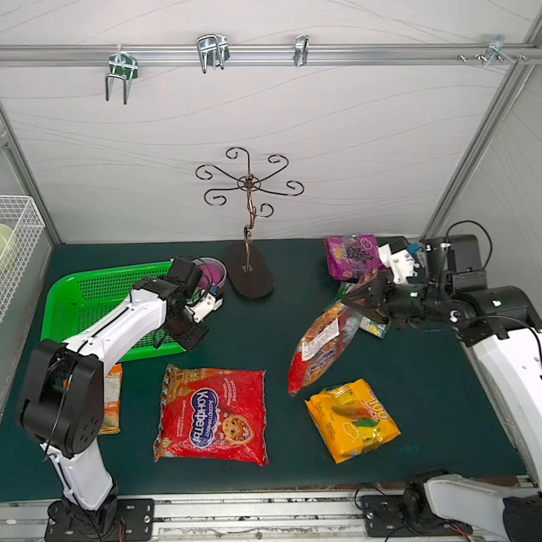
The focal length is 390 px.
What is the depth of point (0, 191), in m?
0.97
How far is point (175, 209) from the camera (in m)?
1.19
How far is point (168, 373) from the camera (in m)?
0.93
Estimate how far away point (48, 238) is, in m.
1.22
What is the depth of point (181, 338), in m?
0.81
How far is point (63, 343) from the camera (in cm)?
50.7
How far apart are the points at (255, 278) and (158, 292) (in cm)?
52.7
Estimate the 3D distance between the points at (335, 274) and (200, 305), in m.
0.47
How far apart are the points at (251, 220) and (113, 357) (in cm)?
54.8
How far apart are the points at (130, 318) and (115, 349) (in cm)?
6.0
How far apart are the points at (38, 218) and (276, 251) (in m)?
0.69
